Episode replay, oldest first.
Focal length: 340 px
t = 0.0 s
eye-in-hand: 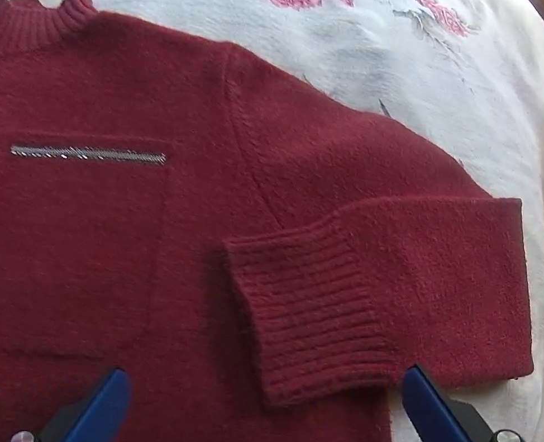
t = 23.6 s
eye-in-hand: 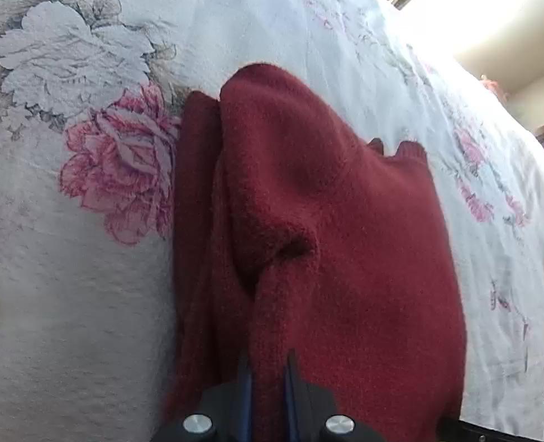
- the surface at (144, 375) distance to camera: 135 millimetres
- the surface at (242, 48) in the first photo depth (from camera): 211 millimetres
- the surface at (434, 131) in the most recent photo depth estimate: 611 millimetres
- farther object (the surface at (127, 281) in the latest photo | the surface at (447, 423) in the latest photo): the surface at (447, 423) in the latest photo
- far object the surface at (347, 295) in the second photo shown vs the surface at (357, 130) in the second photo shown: the surface at (357, 130) in the second photo shown
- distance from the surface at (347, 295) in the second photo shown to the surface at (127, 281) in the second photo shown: 112 millimetres
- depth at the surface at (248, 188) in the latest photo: 160 millimetres
